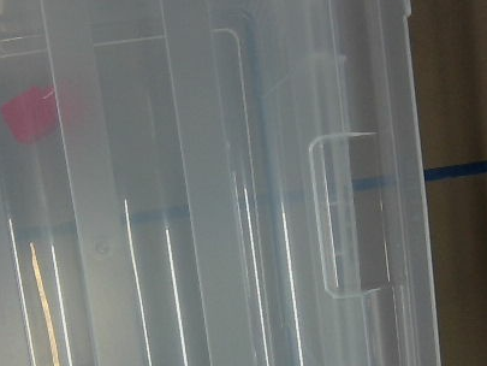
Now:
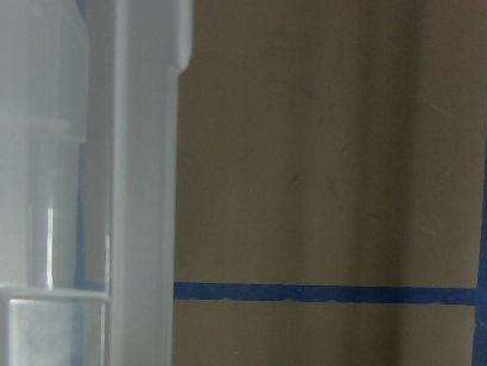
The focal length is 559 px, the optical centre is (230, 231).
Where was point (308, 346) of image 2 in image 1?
[436, 210]
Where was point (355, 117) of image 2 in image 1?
[444, 49]
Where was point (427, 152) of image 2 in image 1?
out of view
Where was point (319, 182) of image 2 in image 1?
[426, 97]
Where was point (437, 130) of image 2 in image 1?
out of view
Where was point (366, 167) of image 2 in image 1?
[457, 82]
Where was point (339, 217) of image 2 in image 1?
[444, 118]
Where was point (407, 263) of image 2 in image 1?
out of view
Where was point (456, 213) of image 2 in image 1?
out of view
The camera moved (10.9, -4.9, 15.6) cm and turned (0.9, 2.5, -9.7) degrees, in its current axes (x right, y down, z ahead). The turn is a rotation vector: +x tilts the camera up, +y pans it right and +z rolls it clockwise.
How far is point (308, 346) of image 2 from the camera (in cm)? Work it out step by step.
Match in image 1: (436, 210)
Lens distortion: small
With the camera's turn undone = (436, 210) rotated by (-0.9, -2.5, 9.7) degrees = (409, 251)
Disparity in x = 409 − 308 = 101 px
Pixels from centre = 409 − 230 = 179 px
Depth = (focal length × move right − pixels from centre × move ahead) / disparity = (559 × 10.9 − 179 × 15.6) / 101 = (6093.1 − 2792.4) / 101 = 3300.7 / 101 = 32.7 cm
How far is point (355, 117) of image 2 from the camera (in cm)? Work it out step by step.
Match in image 1: (444, 49)
Lens distortion: small
With the camera's turn undone = (444, 49) rotated by (-0.9, -2.5, 9.7) degrees = (442, 97)
Disparity in x = 442 − 355 = 87 px
Pixels from centre = 442 − 230 = 212 px
Depth = (focal length × move right − pixels from centre × move ahead) / disparity = (559 × 10.9 − 212 × 15.6) / 87 = (6093.1 − 3307.2) / 87 = 2785.9 / 87 = 32.0 cm
